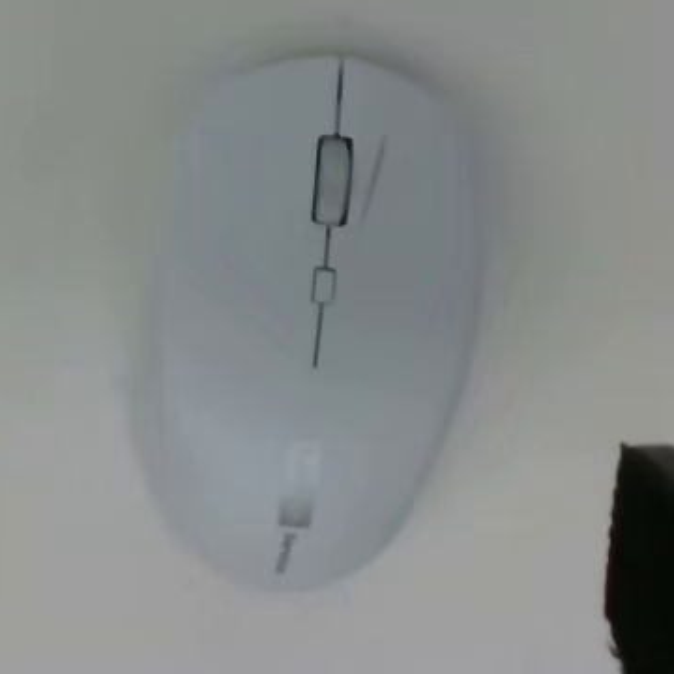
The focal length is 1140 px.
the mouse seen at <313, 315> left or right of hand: right
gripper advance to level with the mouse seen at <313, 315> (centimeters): 9
